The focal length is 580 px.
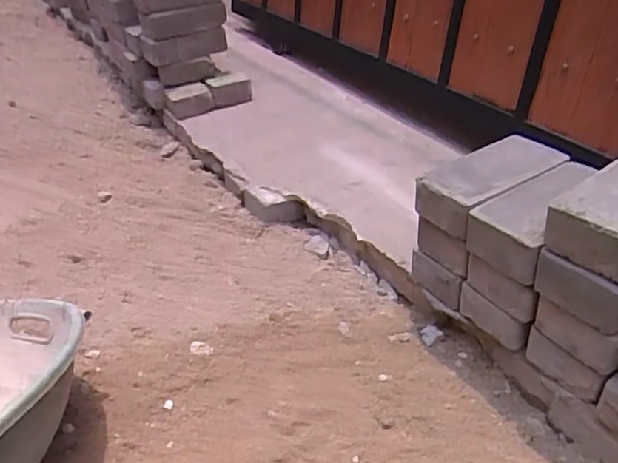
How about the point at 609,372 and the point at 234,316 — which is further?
the point at 234,316

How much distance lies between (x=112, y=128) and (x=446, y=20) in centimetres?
85.2

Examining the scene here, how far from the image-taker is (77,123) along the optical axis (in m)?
1.486

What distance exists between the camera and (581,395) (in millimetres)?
693

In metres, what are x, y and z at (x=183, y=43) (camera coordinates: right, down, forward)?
(-0.303, -0.455, 1.402)

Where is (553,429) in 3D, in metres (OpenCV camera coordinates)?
(0.313, 0.254, 0.737)

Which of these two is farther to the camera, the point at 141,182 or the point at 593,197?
the point at 141,182

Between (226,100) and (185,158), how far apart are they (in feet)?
0.584

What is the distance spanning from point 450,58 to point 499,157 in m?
0.517

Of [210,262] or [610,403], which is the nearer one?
[610,403]

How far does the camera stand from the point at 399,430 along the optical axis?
0.742 metres

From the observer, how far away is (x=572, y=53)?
0.928 metres

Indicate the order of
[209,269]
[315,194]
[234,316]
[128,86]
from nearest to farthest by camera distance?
[234,316]
[209,269]
[315,194]
[128,86]

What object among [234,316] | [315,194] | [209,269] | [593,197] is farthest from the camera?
[315,194]

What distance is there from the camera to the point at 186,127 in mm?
1478

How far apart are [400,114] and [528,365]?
0.804m

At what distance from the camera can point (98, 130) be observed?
4.851ft

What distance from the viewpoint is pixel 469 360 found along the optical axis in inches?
32.87

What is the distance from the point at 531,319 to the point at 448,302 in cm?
14.8

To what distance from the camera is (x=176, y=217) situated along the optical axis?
3.784 ft

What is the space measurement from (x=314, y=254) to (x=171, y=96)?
0.641 m

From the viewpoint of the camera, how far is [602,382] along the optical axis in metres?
0.658

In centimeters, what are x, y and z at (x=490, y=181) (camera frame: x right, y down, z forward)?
(24.0, -6.6, 76.2)
